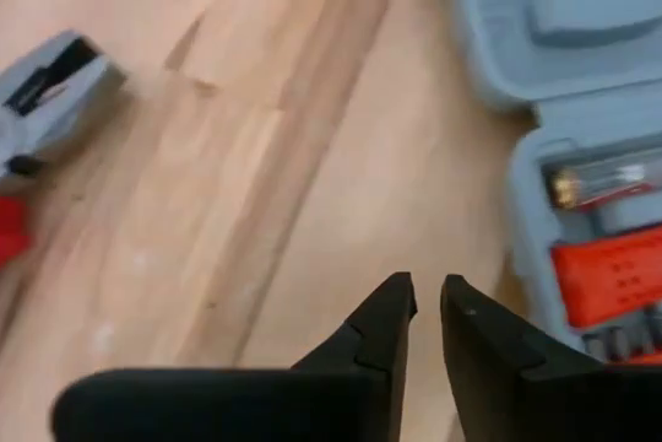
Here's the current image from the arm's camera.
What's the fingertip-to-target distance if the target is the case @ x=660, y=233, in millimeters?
74 millimetres from the fingertips.
